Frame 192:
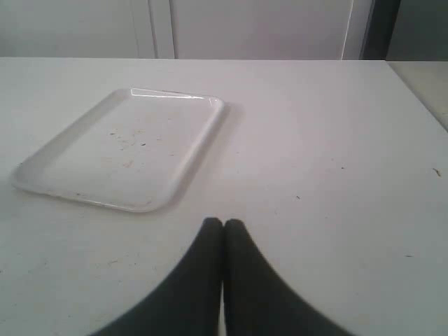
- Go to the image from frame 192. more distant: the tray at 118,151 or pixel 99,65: pixel 99,65
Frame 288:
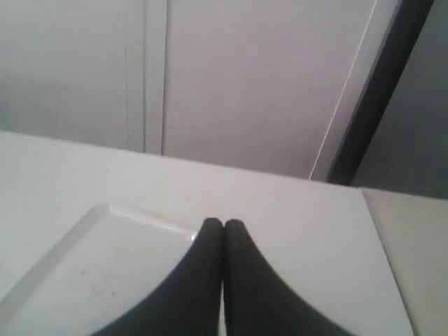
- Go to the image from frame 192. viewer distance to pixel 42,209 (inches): 14.2
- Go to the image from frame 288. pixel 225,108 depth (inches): 41.7
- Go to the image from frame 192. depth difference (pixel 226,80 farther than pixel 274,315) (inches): 22.3
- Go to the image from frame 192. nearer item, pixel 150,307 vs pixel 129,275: pixel 150,307
